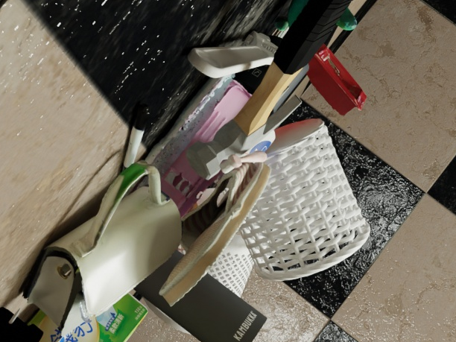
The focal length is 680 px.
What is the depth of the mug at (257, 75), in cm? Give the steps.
Edge pixels: (239, 44), (292, 93)
Physical size ≈ 9.7 cm
Size in the image = √((292 − 239)² + (93 − 44)²) = 72 px
Depth = focal length × physical size / size in the image = 680 × 9.7 / 72 = 91.6 cm
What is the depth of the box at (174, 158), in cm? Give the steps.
Edge pixels: (247, 90), (163, 192)
Physical size ≈ 15.4 cm
Size in the image = √((247 − 163)² + (192 − 90)²) = 132 px
Depth = focal length × physical size / size in the image = 680 × 15.4 / 132 = 79.3 cm
